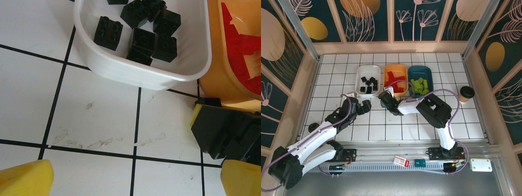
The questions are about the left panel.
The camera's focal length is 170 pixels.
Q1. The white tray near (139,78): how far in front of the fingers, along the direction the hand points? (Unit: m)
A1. 0.120 m

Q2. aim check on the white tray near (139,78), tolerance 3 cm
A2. yep

